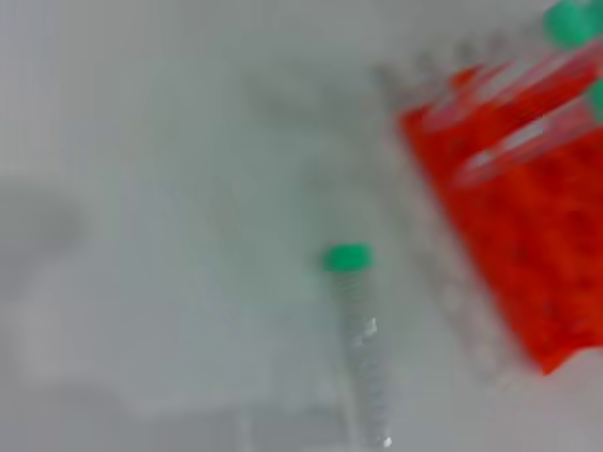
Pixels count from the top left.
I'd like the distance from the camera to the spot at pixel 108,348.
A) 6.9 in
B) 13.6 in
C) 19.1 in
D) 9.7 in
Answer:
D)
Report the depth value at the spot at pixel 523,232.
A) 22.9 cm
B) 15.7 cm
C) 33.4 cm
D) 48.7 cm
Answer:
C)
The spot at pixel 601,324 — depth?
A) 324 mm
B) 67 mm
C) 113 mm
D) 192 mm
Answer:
A)
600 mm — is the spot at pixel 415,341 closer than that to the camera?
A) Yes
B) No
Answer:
A)
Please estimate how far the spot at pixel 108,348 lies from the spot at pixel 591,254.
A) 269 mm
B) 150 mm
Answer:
A)
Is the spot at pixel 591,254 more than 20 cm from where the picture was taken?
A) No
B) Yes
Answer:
B)
